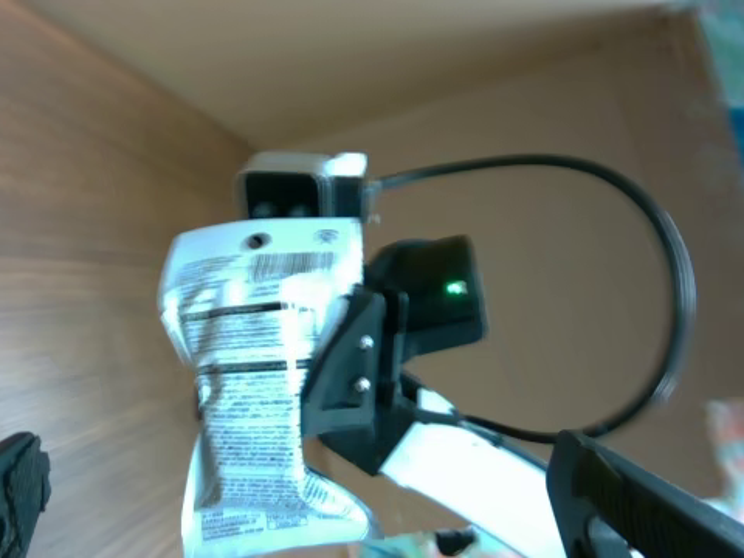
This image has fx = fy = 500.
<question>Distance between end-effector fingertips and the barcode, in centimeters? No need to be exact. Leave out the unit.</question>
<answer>10</answer>
